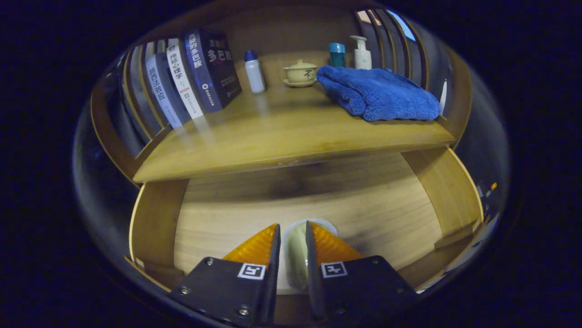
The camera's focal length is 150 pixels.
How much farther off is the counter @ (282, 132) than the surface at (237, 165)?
About 2.7 centimeters.
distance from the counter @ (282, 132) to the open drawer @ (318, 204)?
About 13.6 centimeters.
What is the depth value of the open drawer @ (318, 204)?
About 22.4 centimeters.
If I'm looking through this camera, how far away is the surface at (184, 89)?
About 20.2 centimeters.
